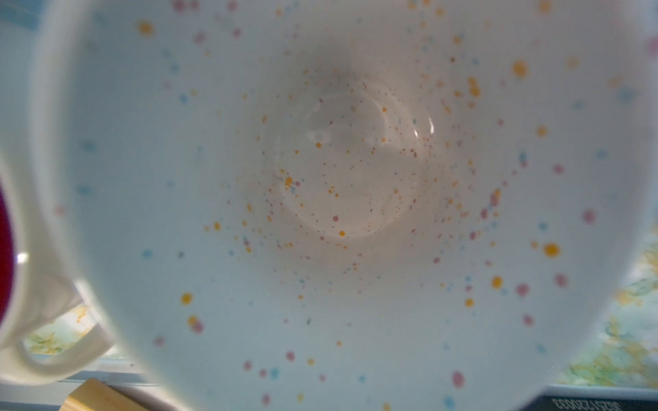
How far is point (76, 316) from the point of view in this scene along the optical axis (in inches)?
5.75

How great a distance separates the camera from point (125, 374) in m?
0.157

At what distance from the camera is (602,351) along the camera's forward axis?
0.156m

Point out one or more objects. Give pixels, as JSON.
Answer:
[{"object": "speckled white mug", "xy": [338, 177]}]

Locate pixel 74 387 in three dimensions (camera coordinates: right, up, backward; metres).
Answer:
(-0.186, -0.119, -0.157)

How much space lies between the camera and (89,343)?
0.319 ft

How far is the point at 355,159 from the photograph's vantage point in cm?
11.9

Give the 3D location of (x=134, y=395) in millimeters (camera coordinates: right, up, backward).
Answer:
(-149, -128, -160)

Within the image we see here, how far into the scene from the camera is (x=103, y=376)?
157 mm

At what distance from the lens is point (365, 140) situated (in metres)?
0.118

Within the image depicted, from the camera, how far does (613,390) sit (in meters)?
0.163
